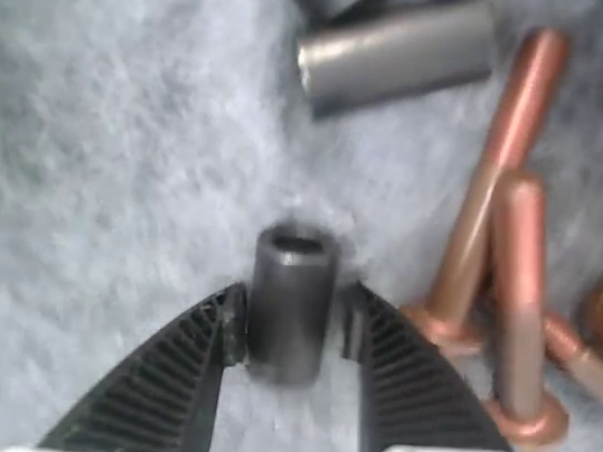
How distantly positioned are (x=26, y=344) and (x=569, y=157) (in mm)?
140

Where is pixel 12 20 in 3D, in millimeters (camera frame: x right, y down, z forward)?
(-60, -43, 104)

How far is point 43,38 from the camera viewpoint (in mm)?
105

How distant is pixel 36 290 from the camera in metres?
0.123

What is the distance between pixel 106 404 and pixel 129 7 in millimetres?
78

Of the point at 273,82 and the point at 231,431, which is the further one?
the point at 231,431

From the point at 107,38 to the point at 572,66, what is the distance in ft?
0.328

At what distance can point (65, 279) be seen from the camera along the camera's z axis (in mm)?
123

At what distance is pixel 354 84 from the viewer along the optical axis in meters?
0.096

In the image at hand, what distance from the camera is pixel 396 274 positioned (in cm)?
12.4

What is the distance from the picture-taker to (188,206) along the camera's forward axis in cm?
11.8

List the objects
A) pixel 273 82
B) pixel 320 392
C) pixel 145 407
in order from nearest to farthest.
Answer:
pixel 145 407, pixel 273 82, pixel 320 392

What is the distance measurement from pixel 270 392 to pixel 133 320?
0.040 metres

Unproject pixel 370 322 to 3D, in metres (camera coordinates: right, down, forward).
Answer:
(0.015, 0.021, 0.109)

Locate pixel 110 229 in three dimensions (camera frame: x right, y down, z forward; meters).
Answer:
(-0.045, 0.001, 0.119)

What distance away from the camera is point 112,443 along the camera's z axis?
8.0 cm

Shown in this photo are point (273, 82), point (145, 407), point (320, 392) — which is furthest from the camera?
point (320, 392)

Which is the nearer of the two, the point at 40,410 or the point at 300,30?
the point at 300,30

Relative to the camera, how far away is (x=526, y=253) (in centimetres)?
10.6

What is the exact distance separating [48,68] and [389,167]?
78 mm

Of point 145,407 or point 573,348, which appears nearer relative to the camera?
point 145,407

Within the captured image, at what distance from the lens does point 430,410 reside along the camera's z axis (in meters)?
0.088
